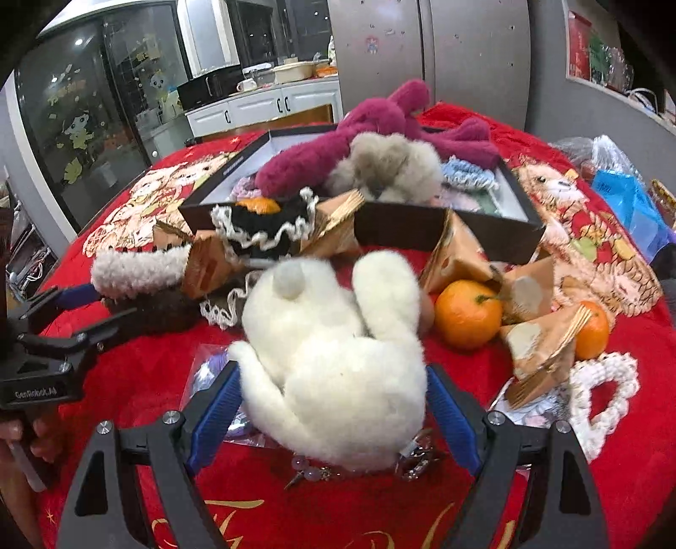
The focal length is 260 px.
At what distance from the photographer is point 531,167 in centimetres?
23.7

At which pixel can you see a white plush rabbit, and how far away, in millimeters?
(334, 346), 89 millimeters

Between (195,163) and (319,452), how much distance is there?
1.714 feet

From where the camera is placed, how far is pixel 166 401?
12.8cm

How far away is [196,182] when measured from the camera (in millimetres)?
340

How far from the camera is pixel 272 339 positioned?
4.10 inches

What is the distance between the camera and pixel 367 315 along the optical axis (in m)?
0.108

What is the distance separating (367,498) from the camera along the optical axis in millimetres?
88

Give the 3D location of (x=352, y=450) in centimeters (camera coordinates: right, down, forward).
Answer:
(0.7, 5.3, 7.5)

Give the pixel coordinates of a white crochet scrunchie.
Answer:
(609, 393)

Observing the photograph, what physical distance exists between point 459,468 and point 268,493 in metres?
0.090

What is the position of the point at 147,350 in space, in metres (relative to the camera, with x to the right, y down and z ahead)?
(-0.138, 0.044, 0.154)

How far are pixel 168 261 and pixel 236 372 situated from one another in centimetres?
10.4

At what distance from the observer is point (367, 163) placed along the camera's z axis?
178 mm

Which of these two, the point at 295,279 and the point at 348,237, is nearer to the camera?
the point at 295,279

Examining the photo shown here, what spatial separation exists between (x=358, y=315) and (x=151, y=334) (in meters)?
0.161

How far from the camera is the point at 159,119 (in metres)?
1.415

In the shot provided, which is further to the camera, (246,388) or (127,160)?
(127,160)

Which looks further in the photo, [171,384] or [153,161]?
[153,161]
